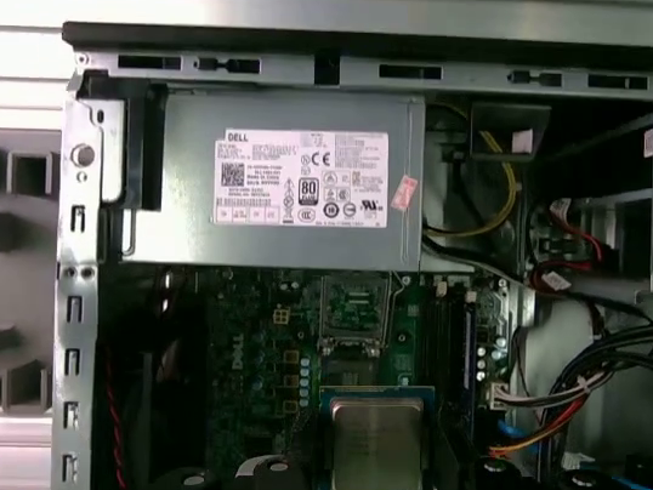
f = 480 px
The photo places the cpu at (376,443) at a depth of one hundred fifty millimetres.
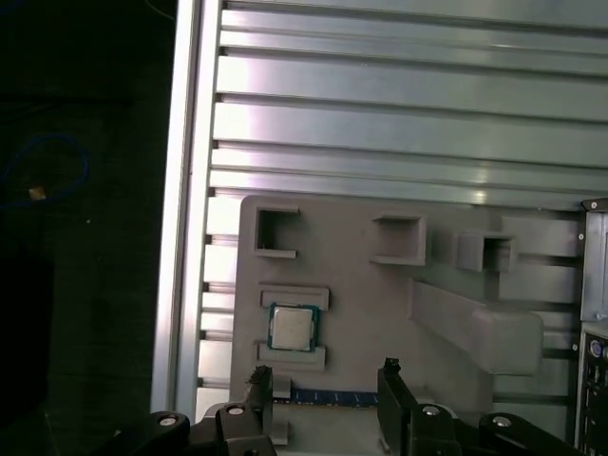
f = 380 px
The photo places the grey holder at (380,313) at a depth of three hundred eleven millimetres.
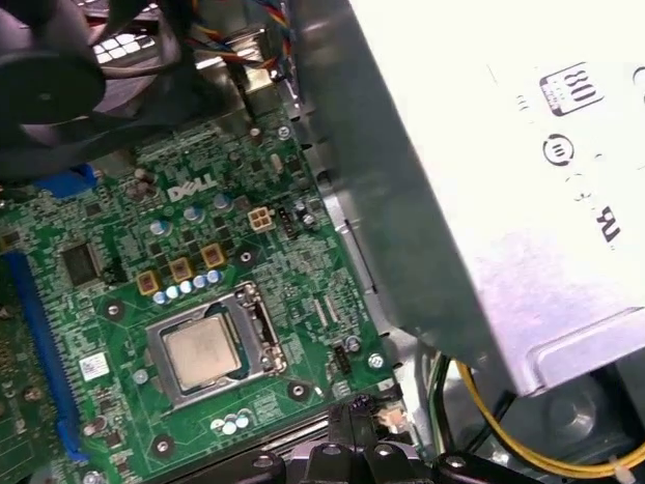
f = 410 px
The photo places the motherboard at (129,256) at a depth of two hundred nineteen millimetres.
